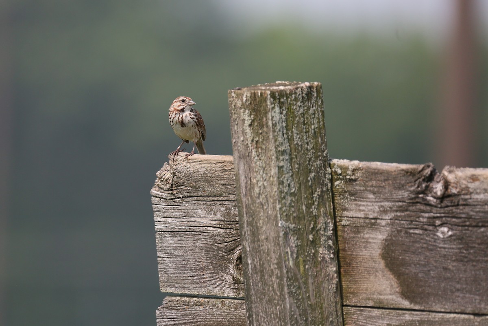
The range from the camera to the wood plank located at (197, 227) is 1.35m.
